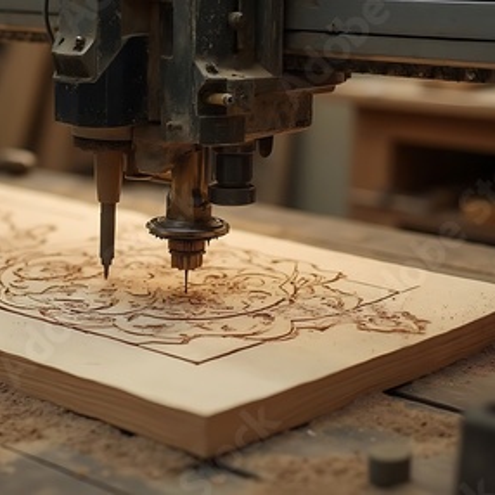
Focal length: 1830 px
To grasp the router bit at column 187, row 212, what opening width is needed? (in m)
about 0.06 m
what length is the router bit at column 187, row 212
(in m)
about 0.11 m
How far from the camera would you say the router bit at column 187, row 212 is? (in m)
about 1.43 m
